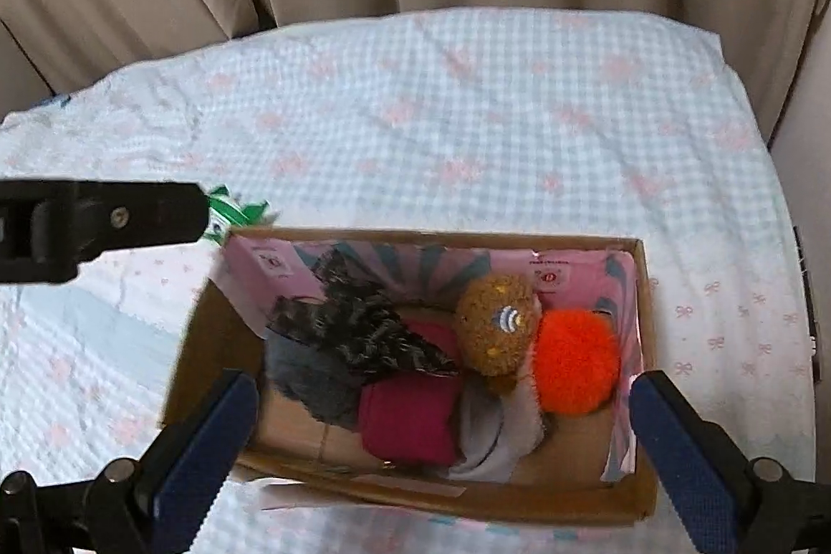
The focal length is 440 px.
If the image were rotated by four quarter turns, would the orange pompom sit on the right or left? right
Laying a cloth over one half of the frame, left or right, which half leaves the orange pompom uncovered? left
